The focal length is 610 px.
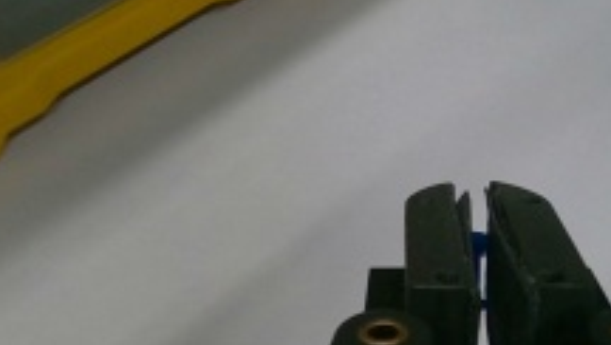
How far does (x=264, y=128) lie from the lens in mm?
251

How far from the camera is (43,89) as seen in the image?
0.252 metres

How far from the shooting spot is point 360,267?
0.210 metres

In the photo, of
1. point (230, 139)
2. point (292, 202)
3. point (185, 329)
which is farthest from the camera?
point (230, 139)

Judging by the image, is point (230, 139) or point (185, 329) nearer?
point (185, 329)

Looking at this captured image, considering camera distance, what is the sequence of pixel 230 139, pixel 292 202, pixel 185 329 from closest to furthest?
pixel 185 329 → pixel 292 202 → pixel 230 139

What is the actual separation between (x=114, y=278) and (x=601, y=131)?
0.191m

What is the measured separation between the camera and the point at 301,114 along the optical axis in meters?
0.254

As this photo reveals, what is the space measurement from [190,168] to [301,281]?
66mm

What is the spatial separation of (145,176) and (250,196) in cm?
4.1

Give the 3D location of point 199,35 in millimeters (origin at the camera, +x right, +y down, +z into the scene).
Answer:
(-46, -61, 287)

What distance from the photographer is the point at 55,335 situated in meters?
0.209

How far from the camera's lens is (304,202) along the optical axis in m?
0.229

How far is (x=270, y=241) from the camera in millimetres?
221

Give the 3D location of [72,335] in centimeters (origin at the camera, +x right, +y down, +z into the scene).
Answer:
(-7.4, 5.3, 20.8)

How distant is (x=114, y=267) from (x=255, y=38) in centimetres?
11.9

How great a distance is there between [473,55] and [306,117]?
0.080 metres

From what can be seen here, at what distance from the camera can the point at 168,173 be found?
243 millimetres

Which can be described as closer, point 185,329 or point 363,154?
point 185,329

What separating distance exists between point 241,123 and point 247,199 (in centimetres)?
3.7

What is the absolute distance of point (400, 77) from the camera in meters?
0.261

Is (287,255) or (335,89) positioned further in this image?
(335,89)

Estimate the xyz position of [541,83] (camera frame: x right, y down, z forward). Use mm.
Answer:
(101, -38, 251)
